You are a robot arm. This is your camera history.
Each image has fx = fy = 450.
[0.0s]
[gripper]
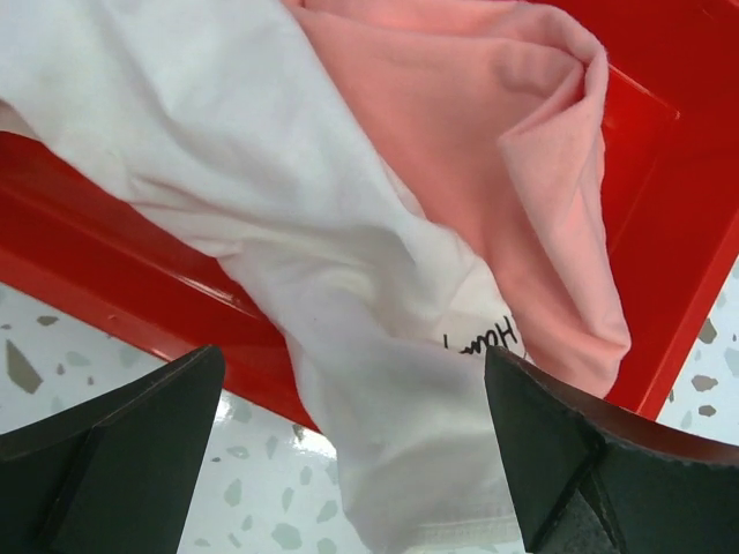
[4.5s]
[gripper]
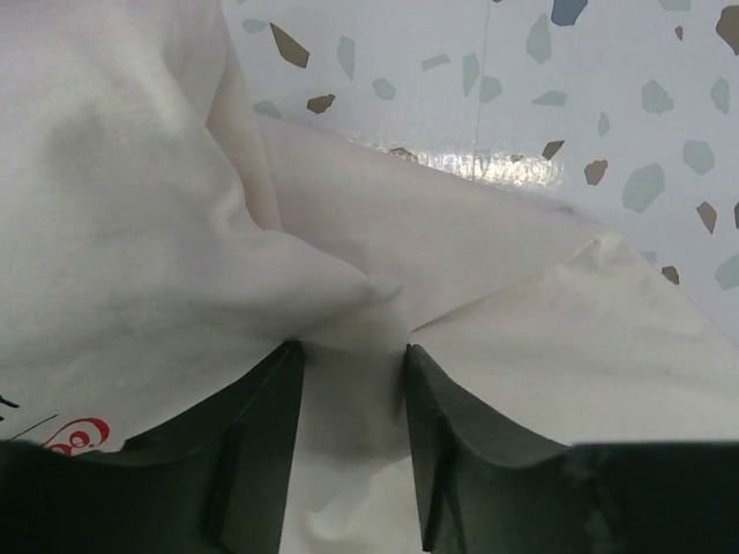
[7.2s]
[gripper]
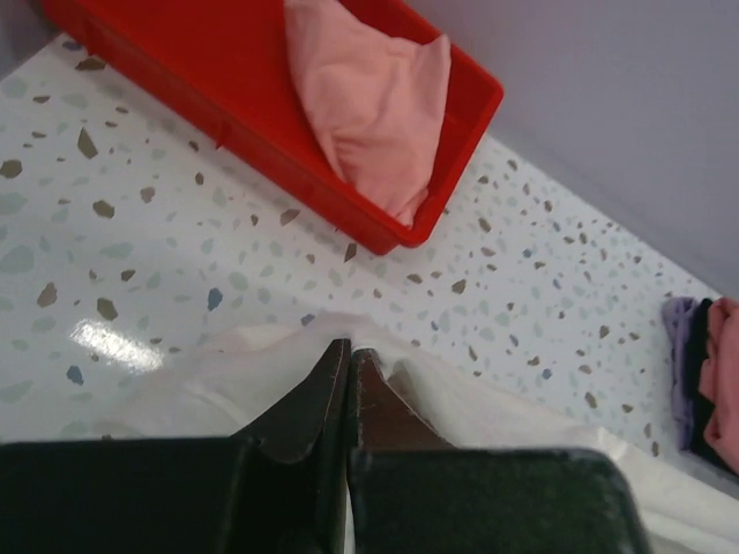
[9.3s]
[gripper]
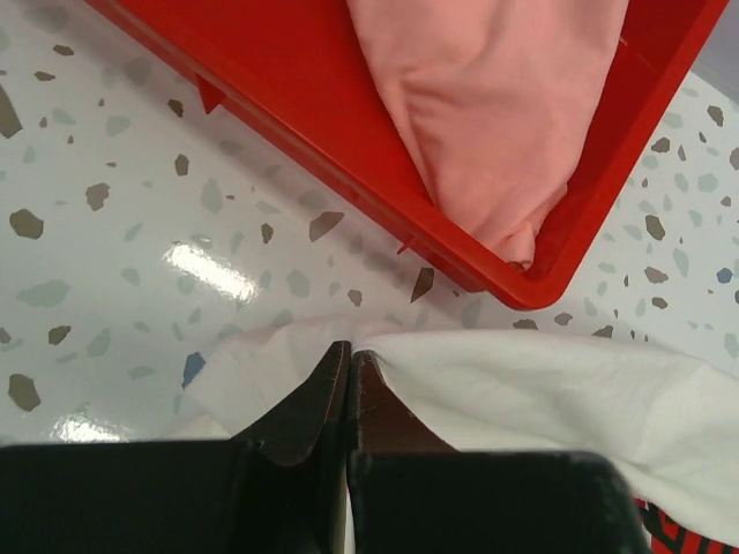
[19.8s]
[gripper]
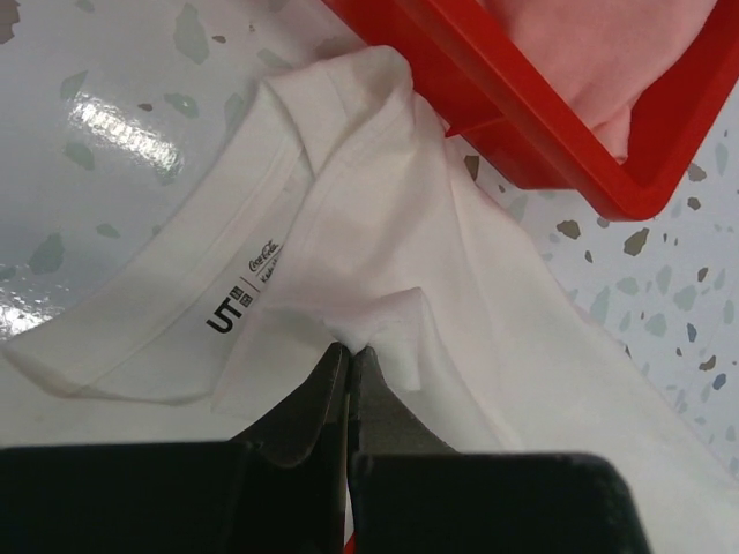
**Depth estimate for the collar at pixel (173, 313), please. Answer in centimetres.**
19cm

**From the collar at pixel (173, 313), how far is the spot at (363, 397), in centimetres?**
13cm

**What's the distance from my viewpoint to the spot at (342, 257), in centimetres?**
21cm

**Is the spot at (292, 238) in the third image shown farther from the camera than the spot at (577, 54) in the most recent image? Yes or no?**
yes

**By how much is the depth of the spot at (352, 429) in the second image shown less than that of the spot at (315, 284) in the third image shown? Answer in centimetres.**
29cm

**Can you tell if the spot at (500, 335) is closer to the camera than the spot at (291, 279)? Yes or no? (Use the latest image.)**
no

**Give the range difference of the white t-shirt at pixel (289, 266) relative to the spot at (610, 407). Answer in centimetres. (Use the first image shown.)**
8cm

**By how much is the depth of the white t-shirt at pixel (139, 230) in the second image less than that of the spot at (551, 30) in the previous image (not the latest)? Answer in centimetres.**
15cm

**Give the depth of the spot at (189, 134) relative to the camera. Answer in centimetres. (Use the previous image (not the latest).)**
28cm

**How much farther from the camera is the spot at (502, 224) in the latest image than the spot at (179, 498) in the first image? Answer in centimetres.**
12cm

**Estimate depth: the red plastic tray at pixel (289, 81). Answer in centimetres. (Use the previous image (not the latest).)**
29cm

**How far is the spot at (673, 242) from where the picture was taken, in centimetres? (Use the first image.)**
25cm

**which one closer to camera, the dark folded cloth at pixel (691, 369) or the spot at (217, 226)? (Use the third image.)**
the spot at (217, 226)

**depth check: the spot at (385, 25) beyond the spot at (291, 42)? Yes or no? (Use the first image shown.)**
yes

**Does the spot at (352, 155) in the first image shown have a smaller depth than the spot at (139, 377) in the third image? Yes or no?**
yes

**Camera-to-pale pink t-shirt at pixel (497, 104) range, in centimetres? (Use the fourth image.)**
25cm

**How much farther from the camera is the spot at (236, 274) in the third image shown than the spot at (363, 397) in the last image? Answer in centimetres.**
32cm

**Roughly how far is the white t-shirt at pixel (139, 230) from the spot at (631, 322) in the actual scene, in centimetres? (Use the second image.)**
16cm

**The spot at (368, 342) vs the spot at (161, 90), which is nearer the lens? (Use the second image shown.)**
the spot at (161, 90)

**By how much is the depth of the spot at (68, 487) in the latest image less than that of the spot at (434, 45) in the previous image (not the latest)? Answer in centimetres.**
23cm

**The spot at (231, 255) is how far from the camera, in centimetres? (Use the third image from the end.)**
42cm

